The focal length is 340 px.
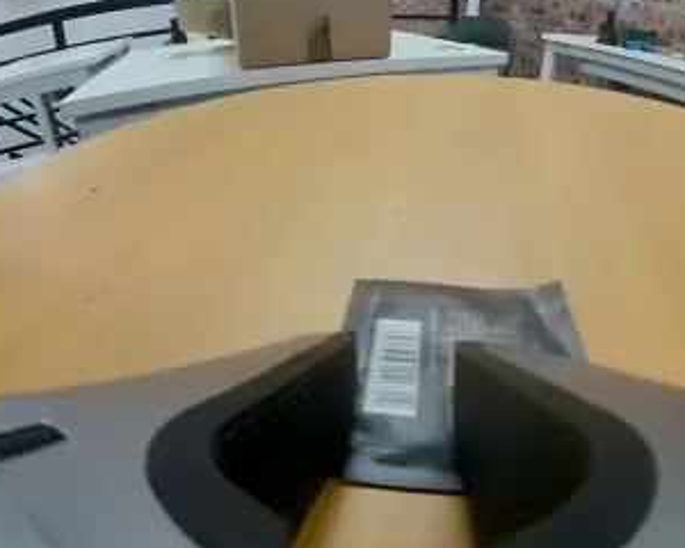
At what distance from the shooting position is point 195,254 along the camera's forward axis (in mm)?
185

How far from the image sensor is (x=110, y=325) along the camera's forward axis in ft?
0.491

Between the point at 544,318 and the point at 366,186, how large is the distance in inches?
5.46

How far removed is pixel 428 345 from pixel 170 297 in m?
0.117

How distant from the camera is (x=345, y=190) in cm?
22.2

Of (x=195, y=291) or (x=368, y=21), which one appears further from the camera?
(x=368, y=21)

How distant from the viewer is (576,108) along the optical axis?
31.9 centimetres

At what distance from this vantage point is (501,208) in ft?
0.635

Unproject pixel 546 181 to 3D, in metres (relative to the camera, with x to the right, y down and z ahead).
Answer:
(0.144, -0.059, 0.210)

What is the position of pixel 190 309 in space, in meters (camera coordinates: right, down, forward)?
(-0.068, 0.018, 0.158)

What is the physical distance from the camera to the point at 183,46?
0.700 m

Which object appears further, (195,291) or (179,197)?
(179,197)

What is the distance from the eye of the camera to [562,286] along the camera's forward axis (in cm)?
14.6

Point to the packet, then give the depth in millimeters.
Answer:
(476,320), 137 millimeters

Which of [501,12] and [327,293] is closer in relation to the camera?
[327,293]

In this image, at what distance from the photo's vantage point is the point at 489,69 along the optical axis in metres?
0.560

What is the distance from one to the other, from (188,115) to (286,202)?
224 millimetres

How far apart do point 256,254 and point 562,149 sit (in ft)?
0.839
